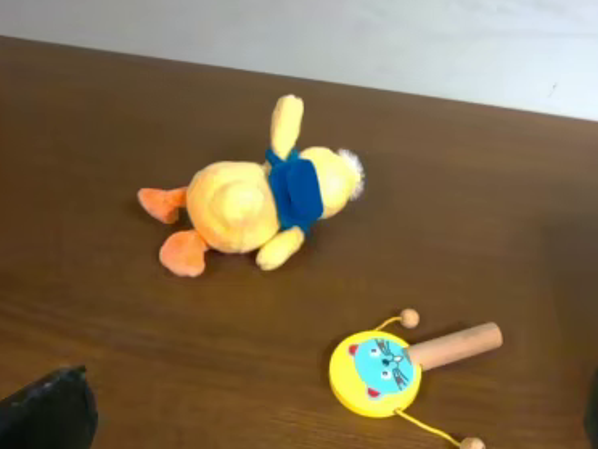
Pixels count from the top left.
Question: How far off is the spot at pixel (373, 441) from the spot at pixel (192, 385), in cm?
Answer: 9.9 centimeters

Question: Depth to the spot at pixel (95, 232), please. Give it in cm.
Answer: 38.2 centimeters

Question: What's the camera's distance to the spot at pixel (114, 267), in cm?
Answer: 35.3 centimeters

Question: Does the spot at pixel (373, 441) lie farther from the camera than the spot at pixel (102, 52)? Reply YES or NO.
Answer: NO

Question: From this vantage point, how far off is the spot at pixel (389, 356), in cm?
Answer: 28.7 centimeters

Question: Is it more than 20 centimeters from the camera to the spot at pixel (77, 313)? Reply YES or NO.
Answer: YES

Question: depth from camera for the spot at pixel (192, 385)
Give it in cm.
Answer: 28.4 centimeters

